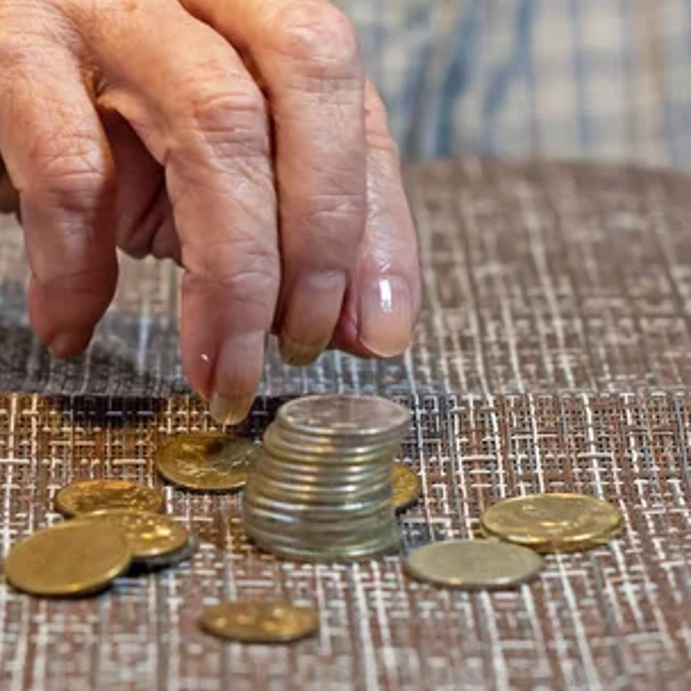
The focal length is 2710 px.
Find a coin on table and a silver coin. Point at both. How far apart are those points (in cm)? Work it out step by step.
Coin on table: at (473, 564), depth ≈ 43.5 cm
Silver coin: at (344, 414), depth ≈ 45.4 cm
Offset in the image plane ≈ 3.1 cm
Depth offset = 45.4 - 43.5 = 1.9 cm
Total distance = √(offset in the image plane² + depth offset²) = √(3.1² + 1.9²) = 3.6 cm
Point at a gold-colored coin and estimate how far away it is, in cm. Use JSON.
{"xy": [553, 521], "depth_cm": 44.8}
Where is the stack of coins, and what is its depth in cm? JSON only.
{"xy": [326, 478], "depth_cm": 44.2}
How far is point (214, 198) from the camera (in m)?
0.460
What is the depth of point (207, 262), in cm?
46.1
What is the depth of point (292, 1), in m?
0.473
